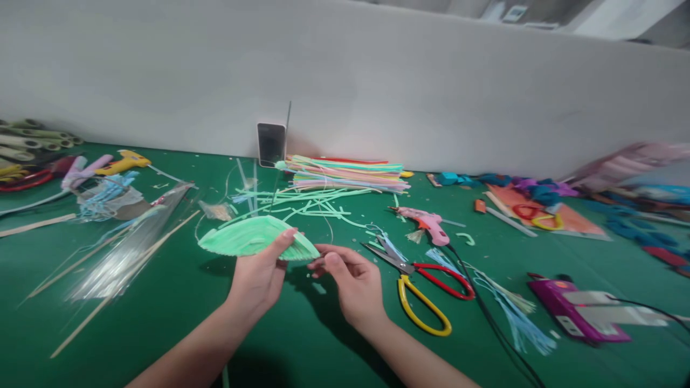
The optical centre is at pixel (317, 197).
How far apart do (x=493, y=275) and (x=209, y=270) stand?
522 mm

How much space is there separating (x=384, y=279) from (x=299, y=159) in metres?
0.387

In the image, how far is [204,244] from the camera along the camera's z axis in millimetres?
218

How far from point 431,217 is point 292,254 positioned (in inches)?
13.74

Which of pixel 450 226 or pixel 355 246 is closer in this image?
pixel 355 246

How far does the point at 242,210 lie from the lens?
384mm

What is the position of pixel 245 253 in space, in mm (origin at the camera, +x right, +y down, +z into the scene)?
(-91, 95, 218)

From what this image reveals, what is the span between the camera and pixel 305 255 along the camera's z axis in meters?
0.215

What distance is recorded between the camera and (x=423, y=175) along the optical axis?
0.572 m

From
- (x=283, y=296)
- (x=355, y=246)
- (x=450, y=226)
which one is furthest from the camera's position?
(x=450, y=226)

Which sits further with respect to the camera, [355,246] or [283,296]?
[355,246]

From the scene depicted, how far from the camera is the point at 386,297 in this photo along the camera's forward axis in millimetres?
280

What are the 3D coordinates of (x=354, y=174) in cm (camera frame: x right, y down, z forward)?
(9.7, -7.5, 45.4)

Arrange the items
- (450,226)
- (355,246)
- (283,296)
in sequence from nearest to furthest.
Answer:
(283,296), (355,246), (450,226)

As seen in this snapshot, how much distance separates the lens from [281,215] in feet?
1.256

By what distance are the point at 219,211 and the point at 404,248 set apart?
39.1 centimetres

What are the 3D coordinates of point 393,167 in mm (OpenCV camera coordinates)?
(203, -104, 459)

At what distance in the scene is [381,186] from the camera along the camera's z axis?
1.495ft

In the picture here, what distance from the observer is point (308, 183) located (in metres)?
0.442

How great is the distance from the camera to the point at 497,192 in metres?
0.544

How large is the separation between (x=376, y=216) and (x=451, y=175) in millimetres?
335

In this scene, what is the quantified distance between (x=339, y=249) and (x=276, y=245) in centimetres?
8.3
